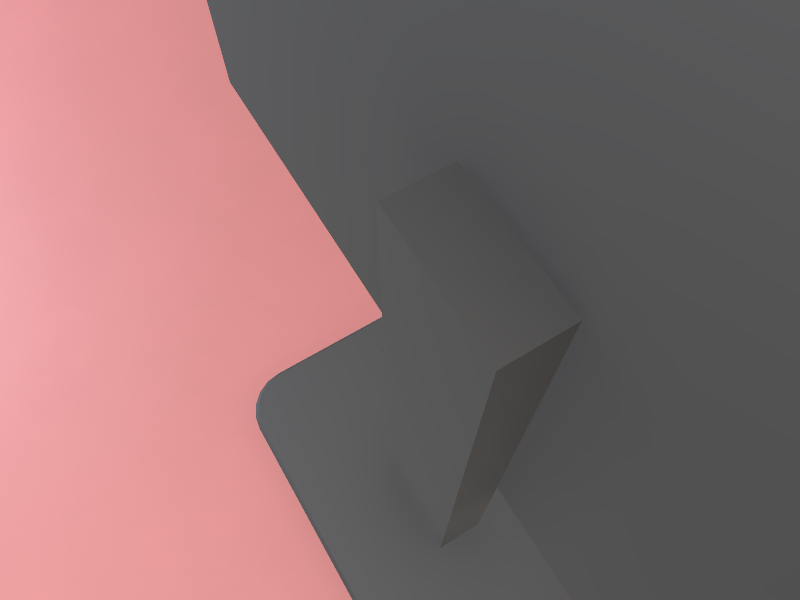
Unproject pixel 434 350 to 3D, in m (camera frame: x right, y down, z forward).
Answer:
(0.010, 0.015, 0.222)

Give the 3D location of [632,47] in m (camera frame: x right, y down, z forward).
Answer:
(0.037, -0.041, 0.124)

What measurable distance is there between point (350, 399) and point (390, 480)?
54 millimetres

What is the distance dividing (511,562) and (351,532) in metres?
0.089

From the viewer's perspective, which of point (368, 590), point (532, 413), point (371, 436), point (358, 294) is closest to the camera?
point (532, 413)

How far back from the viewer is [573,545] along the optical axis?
0.948ft

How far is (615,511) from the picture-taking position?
23.2 cm

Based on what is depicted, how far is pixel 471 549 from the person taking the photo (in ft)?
1.382

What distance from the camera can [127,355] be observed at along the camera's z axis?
482 mm

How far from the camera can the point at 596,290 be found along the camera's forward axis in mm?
175

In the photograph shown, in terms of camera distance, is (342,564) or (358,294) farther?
(358,294)

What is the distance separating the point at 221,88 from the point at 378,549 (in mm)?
356

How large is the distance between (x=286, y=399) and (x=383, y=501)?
0.275ft

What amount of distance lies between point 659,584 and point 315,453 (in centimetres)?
25.0

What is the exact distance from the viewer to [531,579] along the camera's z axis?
41.4 centimetres

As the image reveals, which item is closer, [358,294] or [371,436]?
[371,436]

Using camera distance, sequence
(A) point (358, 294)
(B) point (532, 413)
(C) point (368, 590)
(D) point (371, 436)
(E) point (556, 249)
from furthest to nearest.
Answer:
(A) point (358, 294), (D) point (371, 436), (C) point (368, 590), (B) point (532, 413), (E) point (556, 249)

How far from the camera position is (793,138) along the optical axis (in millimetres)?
104

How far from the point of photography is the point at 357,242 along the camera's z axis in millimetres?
364

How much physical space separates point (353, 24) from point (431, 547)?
29.2 centimetres

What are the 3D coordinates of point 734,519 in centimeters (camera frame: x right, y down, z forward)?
(7.3, 4.8, 16.9)

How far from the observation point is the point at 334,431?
45.0cm
